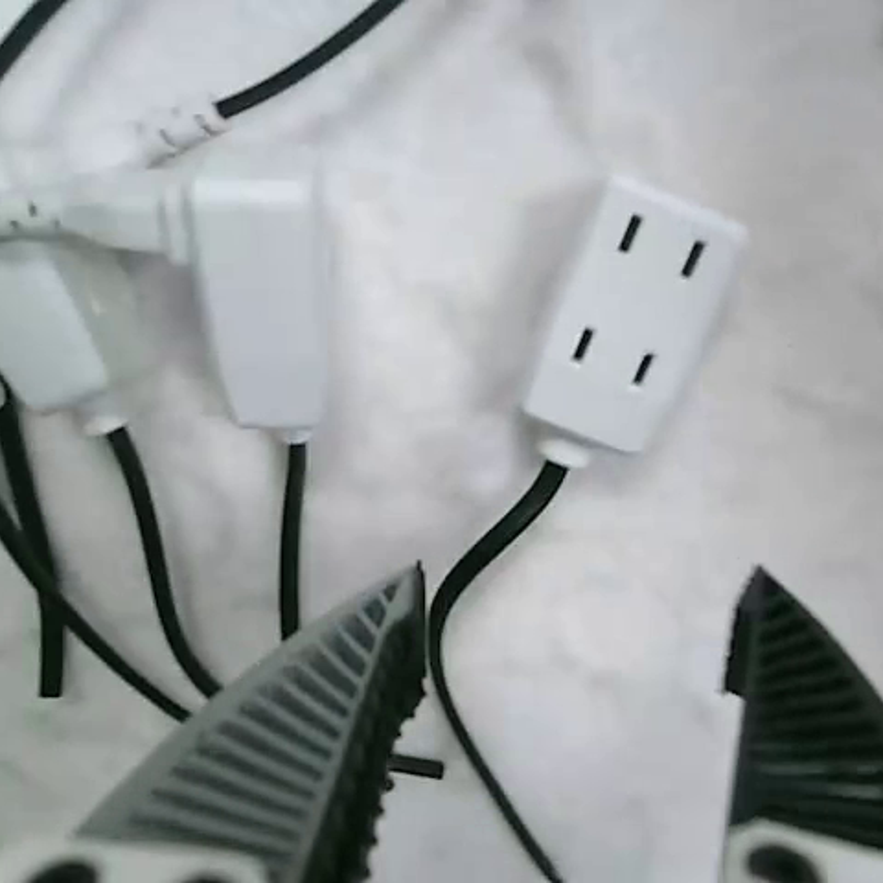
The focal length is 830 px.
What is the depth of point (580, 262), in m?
0.15
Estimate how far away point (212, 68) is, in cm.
16.6
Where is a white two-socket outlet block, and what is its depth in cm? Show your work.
Pixel: (655, 258)
Edge pixels: (586, 442), (680, 202)
Apparent size = sqrt((680 - 586)^2 + (442 - 202)^2) = 258 px
True size: about 4.7 cm
Depth = focal length * true size / apparent size = 830 * 4.7 / 258 = 15.1 cm
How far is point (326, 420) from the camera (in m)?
0.18
